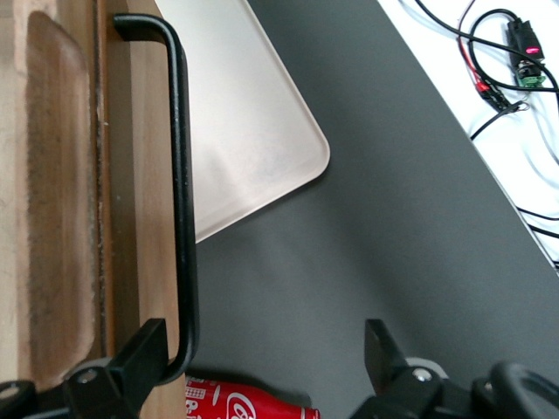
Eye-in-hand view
**Question:** Depth to the red cola bottle seen at column 253, row 406, please.
[A] 36.7 centimeters
[B] 52.5 centimeters
**Answer:** A

**Question:** Please report the distance between the lens and the spot at column 283, row 310.
[A] 40.5 centimeters
[B] 24.3 centimeters
[C] 14.6 centimeters
[D] 67.4 centimeters
**Answer:** A

**Question:** Would you say the spot at column 387, row 354 or the spot at column 322, row 343 is farther from the camera?
[A] the spot at column 387, row 354
[B] the spot at column 322, row 343
**Answer:** B

**Question:** Please report the distance between the lens and the handle seen at column 182, row 202.
[A] 15.2 centimeters
[B] 10.4 centimeters
**Answer:** A

**Question:** Would you say the spot at column 56, row 57 lies more than 30 centimeters from where the camera is?
[A] No
[B] Yes
**Answer:** A

**Question:** More than 97 centimeters between the camera and the spot at column 464, row 195?
[A] Yes
[B] No
**Answer:** B

**Question:** Which is closest to the camera between the spot at column 337, row 243 and the spot at column 543, row 399?
[A] the spot at column 543, row 399
[B] the spot at column 337, row 243
**Answer:** A

